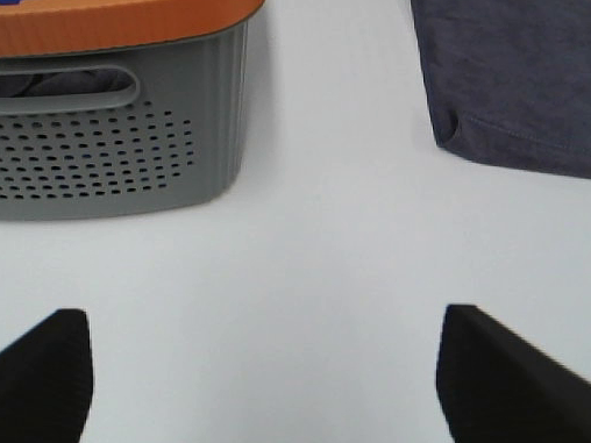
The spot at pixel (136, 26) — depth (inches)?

Looks like 10.1 inches.

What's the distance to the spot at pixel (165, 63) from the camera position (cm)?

Roughly 28.7 centimetres.

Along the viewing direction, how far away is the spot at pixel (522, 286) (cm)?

The camera is 41.7 centimetres from the spot at pixel (522, 286).

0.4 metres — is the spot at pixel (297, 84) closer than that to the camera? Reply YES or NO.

NO

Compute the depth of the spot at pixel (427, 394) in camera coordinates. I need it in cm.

Somewhere near 36.8 centimetres.

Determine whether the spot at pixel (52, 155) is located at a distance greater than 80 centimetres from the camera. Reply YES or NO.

NO

